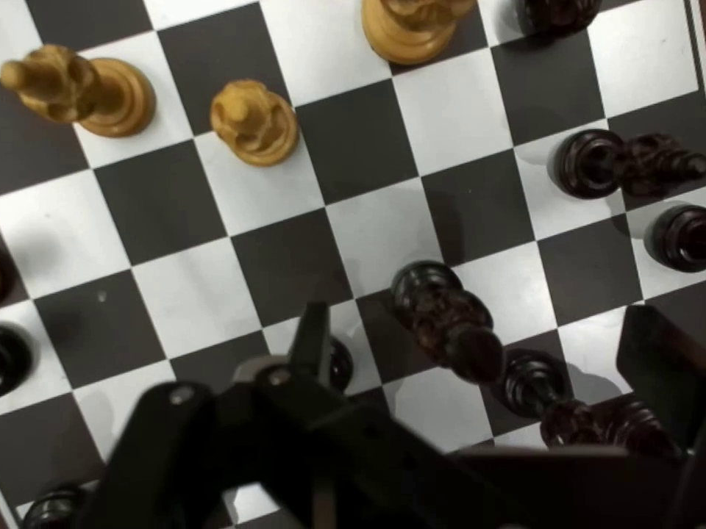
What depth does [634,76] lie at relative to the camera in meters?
0.210

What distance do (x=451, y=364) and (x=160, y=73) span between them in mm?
150

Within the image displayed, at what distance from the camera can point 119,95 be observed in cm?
18.7

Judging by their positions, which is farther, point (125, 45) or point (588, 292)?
point (588, 292)

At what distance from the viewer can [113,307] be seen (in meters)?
0.217

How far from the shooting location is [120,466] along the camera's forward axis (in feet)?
0.291

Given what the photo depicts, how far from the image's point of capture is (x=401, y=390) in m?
0.229

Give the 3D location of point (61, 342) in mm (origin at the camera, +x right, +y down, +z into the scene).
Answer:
(-115, 31, 219)

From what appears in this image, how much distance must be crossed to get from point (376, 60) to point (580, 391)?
6.46 inches

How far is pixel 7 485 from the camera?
228 millimetres

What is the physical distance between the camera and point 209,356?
22.3 cm

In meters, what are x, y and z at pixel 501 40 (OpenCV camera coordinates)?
(0.057, -0.087, 0.205)

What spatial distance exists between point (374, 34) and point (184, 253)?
4.32 inches

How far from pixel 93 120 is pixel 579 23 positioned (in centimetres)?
17.3

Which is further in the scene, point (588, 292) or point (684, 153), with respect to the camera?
point (588, 292)

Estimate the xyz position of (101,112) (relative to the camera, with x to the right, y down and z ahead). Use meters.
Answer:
(-0.083, -0.051, 0.184)

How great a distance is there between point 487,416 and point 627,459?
0.145 metres

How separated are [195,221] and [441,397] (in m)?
0.125

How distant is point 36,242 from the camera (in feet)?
0.696

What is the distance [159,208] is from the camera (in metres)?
0.212

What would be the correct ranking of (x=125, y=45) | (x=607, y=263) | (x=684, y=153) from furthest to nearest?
1. (x=607, y=263)
2. (x=125, y=45)
3. (x=684, y=153)

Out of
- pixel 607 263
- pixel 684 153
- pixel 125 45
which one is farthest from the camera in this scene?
pixel 607 263

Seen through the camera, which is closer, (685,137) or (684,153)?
(684,153)
